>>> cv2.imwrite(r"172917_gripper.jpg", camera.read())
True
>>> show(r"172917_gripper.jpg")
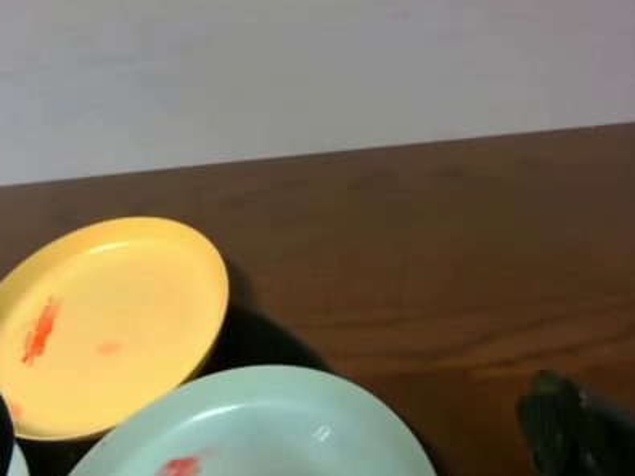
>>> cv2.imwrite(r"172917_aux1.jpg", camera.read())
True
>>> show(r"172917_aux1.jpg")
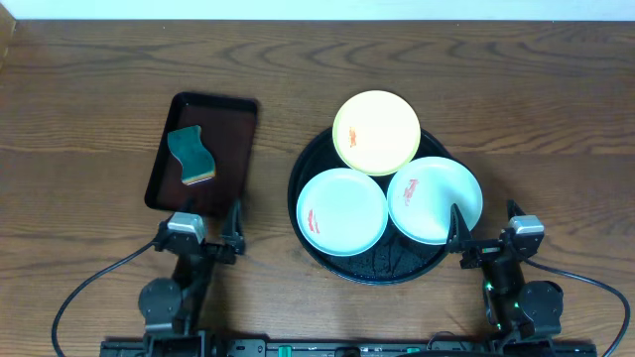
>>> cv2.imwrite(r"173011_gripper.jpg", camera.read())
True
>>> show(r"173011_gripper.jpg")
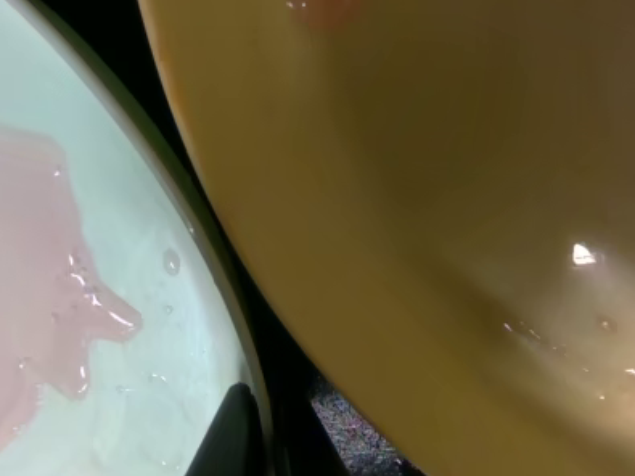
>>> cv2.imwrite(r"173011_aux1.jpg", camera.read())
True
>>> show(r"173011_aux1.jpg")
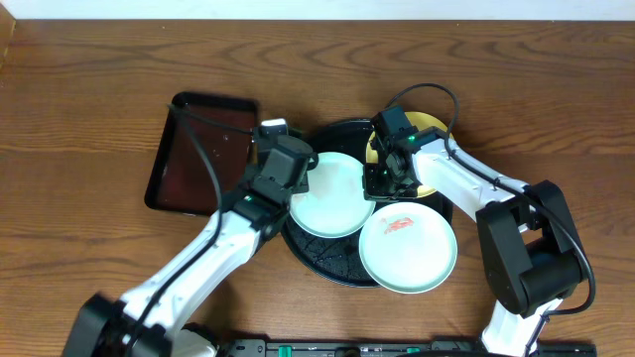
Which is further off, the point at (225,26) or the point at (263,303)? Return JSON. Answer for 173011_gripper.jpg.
{"result": "point at (263,303)"}
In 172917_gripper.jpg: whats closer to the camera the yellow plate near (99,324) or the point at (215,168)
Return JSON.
{"result": "yellow plate near (99,324)"}
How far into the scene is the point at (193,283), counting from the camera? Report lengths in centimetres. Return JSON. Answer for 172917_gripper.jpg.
{"result_cm": 36.3}
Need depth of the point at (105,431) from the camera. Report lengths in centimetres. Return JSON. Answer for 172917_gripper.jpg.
{"result_cm": 27.0}
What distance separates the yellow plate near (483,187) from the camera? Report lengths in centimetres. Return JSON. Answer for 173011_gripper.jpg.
{"result_cm": 7.3}
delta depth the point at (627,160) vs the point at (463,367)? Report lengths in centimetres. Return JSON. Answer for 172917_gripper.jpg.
{"result_cm": 19.8}
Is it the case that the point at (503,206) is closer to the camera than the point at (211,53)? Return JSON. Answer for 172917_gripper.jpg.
{"result": true}
